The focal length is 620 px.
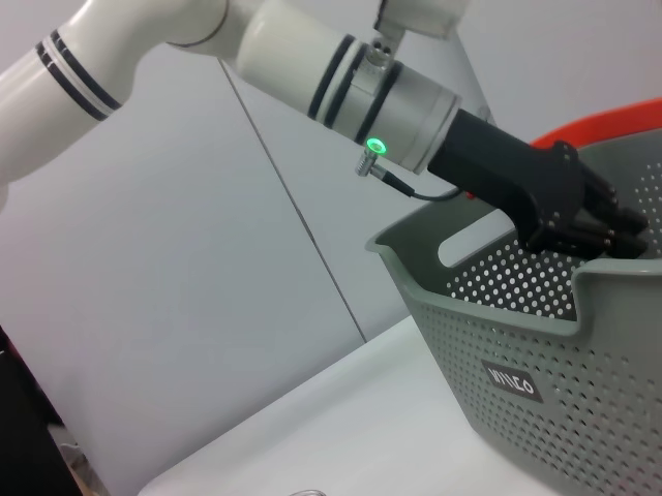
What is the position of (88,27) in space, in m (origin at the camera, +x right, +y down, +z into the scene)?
(-0.154, -0.138, 0.392)

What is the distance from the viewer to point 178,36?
1.352 feet

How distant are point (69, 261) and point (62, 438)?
0.758 ft

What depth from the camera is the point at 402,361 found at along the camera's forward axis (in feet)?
2.565

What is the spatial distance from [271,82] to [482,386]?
10.31 inches

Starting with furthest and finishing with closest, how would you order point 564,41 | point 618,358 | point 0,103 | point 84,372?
point 84,372 > point 564,41 > point 0,103 > point 618,358

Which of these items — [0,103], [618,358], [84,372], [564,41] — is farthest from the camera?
[84,372]

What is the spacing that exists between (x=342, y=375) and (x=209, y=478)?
0.208 metres

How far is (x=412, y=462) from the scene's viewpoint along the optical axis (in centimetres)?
56.7

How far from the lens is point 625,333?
284 millimetres

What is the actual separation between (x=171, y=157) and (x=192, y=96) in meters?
0.086

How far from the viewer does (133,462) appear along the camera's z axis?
845 millimetres

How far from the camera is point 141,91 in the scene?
81.1 centimetres

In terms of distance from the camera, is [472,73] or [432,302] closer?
[432,302]

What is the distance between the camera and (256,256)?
2.847 ft

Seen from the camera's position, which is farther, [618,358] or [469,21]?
[469,21]

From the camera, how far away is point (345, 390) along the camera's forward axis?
78.0 centimetres

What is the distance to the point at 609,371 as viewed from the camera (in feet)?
1.018

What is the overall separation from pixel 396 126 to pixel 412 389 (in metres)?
0.373

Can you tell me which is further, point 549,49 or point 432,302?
point 549,49

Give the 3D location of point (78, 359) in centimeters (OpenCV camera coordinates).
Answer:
(-33.4, 14.0, 81.5)

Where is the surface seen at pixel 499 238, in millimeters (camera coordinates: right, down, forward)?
(158, -12, 614)

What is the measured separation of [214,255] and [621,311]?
644 millimetres
